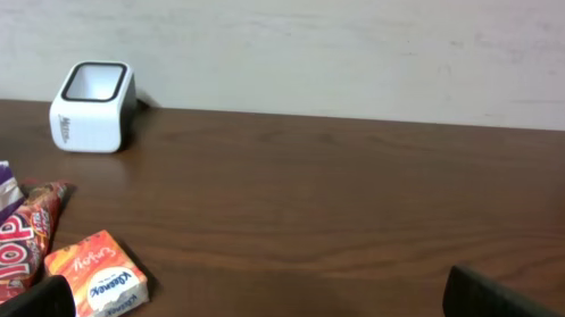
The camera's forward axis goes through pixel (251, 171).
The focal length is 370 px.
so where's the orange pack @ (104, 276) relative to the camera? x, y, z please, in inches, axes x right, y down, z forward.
(-4.2, 3.0, 10.4)

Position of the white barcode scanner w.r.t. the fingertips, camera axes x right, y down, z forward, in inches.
(-7.7, -4.7, 14.3)

